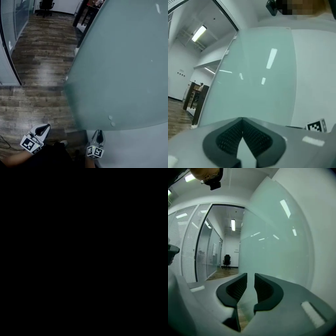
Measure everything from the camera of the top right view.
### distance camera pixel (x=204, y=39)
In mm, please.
2501

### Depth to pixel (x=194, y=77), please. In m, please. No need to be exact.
2.97

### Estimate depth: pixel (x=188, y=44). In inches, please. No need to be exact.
95

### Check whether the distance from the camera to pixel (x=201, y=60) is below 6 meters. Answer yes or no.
Yes

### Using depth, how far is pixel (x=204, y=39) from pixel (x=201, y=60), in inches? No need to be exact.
45

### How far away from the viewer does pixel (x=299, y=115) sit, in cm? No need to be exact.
49

